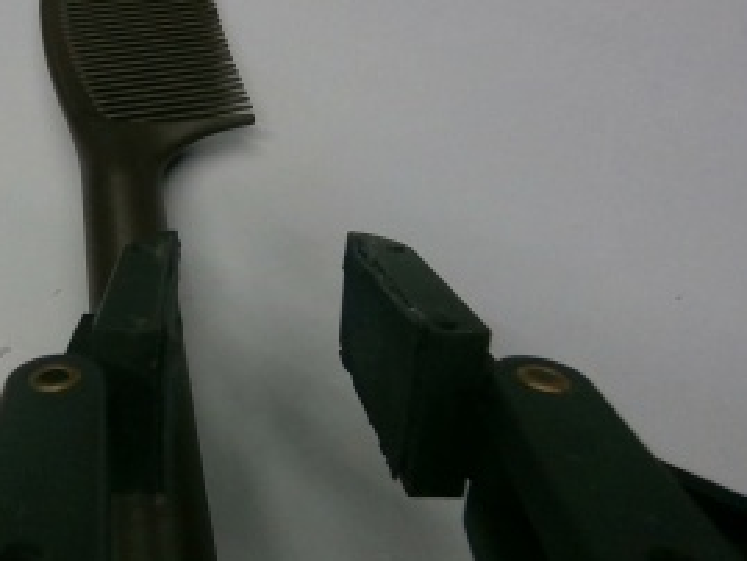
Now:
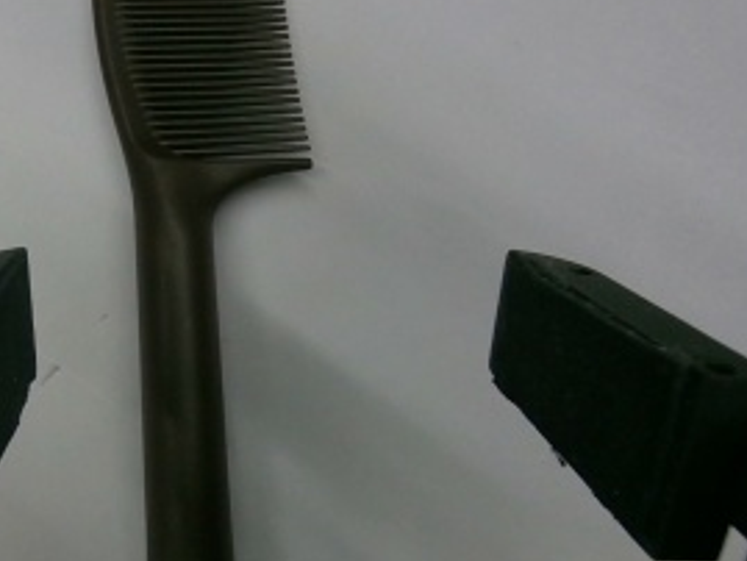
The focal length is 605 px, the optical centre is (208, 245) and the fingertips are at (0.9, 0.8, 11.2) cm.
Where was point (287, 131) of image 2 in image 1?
[227, 94]
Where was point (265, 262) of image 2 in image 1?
[218, 215]
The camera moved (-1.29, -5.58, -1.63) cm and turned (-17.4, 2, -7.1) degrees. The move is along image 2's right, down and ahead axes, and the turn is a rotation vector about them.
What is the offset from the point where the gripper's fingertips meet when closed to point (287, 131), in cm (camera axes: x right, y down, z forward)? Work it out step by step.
Same point in image 1: (227, 94)
Lens distortion: small
Corrected for the turn = (227, 94) rotated by (17.4, -2, 7.1) degrees = (240, -121)
Shift in y = -121 − 131 = -252 px
Pixels from centre = -121 − 245 = -366 px
Depth = (focal length × move down − pixels from centre × move ahead) ÷ shift = (605 × (-5.58) − (-366) × (-1.63)) ÷ (-252) = (-3375.9 − 596.58) ÷ (-252) = -3972.48 ÷ (-252) = 15.8 cm
Right of the camera = (x − centre x) × depth ÷ focal length = (287 − 208) × 15.8 ÷ 605 = 2.1 cm
Down from the camera = (y − centre y) × depth ÷ focal length = (131 − 245) × 15.8 ÷ 605 = -3.0 cm
From the fingertips = (right, down, depth) − fingertips = (2.1, -3.0, 15.8) − (0.9, 0.8, 11.2) = (1.2, -3.8, 4.6) cm
Would closing now pinch that exact spot? no
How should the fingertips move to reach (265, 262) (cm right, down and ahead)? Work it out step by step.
Same point in image 1: (218, 215)
Lens distortion: small
Corrected for the turn = (218, 215) rotated by (17.4, -2, 7.1) degrees = (213, 23)
Shift in y = 23 − 262 = -239 px
Pixels from centre = 23 − 245 = -222 px
Depth = (focal length × move down − pixels from centre × move ahead) ÷ shift = (605 × (-5.58) − (-222) × (-1.63)) ÷ (-239) = (-3375.9 − 361.86) ÷ (-239) = -3737.76 ÷ (-239) = 15.6 cm
Right of the camera = (x − centre x) × depth ÷ focal length = (265 − 208) × 15.6 ÷ 605 = 1.5 cm
Down from the camera = (y − centre y) × depth ÷ focal length = (262 − 245) × 15.6 ÷ 605 = 0.4 cm
From the fingertips = (right, down, depth) − fingertips = (1.5, 0.4, 15.6) − (0.9, 0.8, 11.2) = (0.6, -0.4, 4.4) cm
Would closing now pinch that exact spot? no
